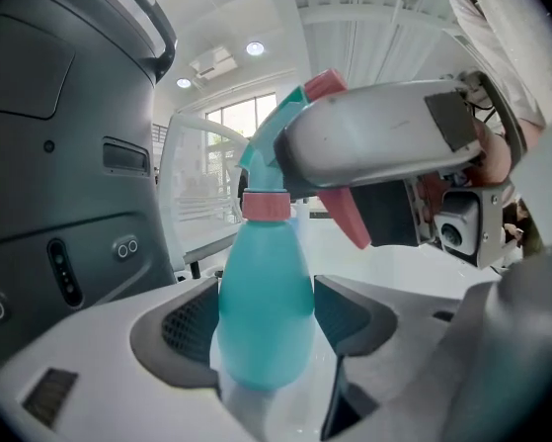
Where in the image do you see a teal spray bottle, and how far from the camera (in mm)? (265, 296), 94 mm
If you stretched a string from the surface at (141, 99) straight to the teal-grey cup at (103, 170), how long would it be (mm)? I can't answer that: there isn't a teal-grey cup in the photo.
